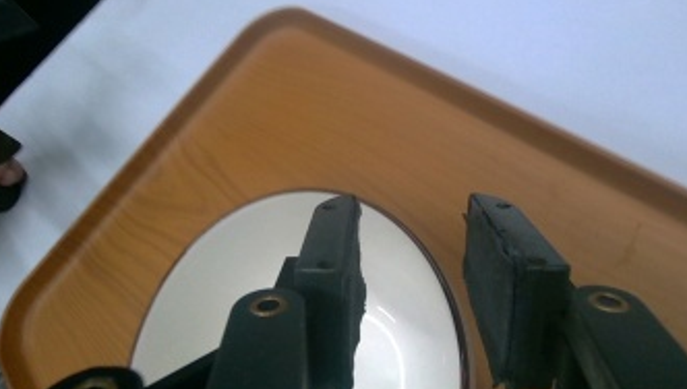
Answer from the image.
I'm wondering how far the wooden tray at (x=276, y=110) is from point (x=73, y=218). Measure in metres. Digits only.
0.160

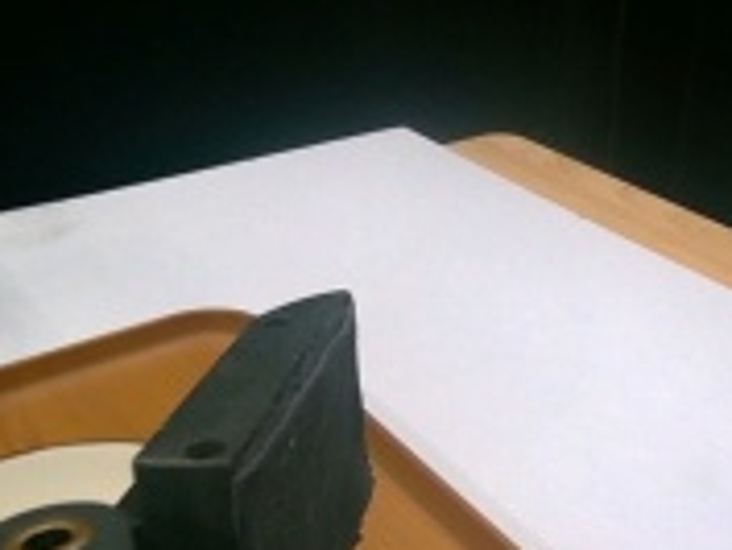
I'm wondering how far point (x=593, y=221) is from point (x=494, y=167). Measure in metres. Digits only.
0.113

